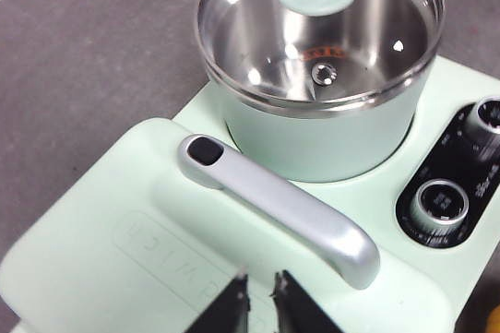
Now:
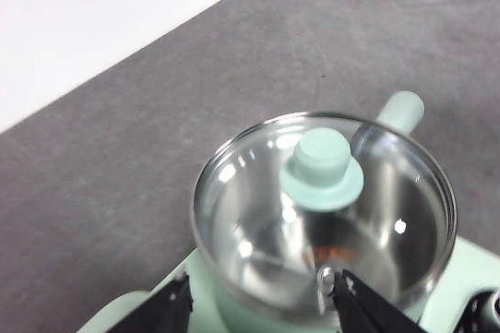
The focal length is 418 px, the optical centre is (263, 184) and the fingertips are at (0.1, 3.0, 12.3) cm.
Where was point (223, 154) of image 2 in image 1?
out of view
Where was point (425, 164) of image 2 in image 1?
out of view
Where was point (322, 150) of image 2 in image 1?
out of view
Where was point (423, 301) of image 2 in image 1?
[405, 99]
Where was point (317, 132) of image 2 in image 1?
out of view
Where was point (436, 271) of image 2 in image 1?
[419, 66]
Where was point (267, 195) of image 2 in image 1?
[270, 32]
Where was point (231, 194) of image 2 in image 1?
[235, 19]
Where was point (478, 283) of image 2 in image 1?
[466, 98]
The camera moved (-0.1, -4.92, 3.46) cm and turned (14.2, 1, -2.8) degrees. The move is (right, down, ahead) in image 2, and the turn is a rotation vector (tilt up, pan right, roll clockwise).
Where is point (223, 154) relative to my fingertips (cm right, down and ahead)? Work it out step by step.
Same point in image 1: out of view, so can't triangulate
Estimated depth ≈ 28.0 cm
Right of the camera = (x - centre x) · depth / focal length = (223 - 263) · 28.0 / 418 = -2.7 cm
Down from the camera = (y - centre y) · depth / focal length = (154 - 184) · 28.0 / 418 = -2.0 cm
Offset = (right, down, depth) - fingertips = (-2.7, -2.0, 28.0) - (0.1, 3.0, 12.3) = (-2.8, -5.0, 15.7) cm
Between the fingers? no
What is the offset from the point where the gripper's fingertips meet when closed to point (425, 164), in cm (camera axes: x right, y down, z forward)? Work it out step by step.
Same point in image 1: out of view, so can't triangulate
Estimated depth ≈ 26.6 cm
Right of the camera = (x - centre x) · depth / focal length = (425 - 263) · 26.6 / 418 = 10.3 cm
Down from the camera = (y - centre y) · depth / focal length = (164 - 184) · 26.6 / 418 = -1.3 cm
Offset = (right, down, depth) - fingertips = (10.3, -1.3, 26.6) - (0.1, 3.0, 12.3) = (10.2, -4.3, 14.3) cm
Between the fingers? no
